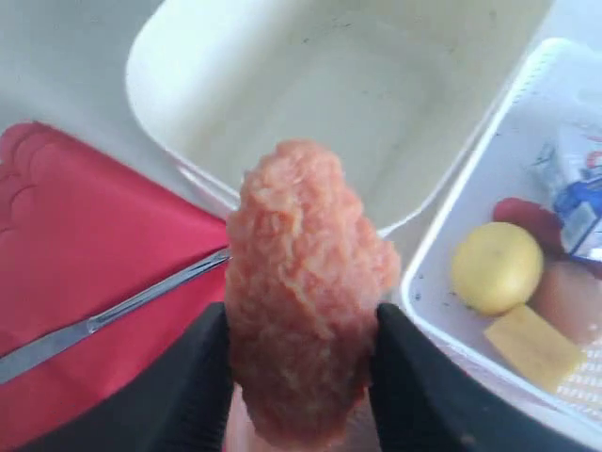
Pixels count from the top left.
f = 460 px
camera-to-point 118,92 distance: 401mm
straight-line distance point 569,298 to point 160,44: 300mm
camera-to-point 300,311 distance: 99mm
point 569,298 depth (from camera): 310mm
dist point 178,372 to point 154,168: 314mm
